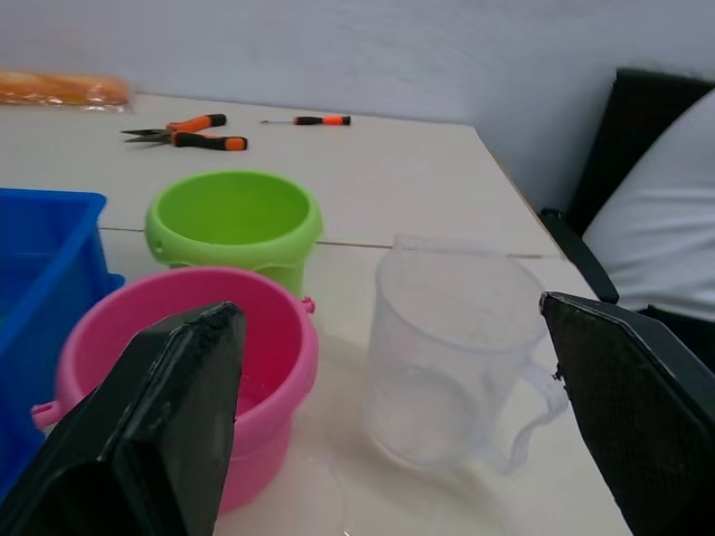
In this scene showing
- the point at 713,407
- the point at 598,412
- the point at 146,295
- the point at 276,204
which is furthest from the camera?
the point at 276,204

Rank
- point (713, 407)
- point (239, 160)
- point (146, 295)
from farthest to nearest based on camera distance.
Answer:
point (239, 160) > point (146, 295) > point (713, 407)

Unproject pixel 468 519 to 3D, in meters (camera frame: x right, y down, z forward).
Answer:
(0.060, 0.136, 0.231)

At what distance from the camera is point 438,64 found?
0.701 meters

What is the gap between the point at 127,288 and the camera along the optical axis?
0.206 metres

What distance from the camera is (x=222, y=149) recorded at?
1.835 ft

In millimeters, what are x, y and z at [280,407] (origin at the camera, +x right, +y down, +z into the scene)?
(-31, 58, 180)

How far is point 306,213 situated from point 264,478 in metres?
0.162

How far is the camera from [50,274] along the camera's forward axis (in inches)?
8.86

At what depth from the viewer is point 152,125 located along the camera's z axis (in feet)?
1.983

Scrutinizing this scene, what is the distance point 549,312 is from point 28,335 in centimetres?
22.2

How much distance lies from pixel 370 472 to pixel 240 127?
528 millimetres

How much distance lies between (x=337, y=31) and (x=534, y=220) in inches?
16.17

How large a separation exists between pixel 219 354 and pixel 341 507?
0.621 feet

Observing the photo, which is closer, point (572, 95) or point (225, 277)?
point (225, 277)

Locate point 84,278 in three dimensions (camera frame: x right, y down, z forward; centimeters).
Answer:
(-16.2, 0.8, 25.7)

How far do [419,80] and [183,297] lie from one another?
0.608 metres

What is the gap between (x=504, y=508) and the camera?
237 mm

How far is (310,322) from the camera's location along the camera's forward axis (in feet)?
0.699

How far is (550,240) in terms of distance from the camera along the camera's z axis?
49.9 cm

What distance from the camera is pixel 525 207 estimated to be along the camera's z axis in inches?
21.73

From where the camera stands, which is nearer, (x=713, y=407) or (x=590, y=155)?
(x=713, y=407)

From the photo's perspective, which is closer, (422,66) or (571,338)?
(571,338)
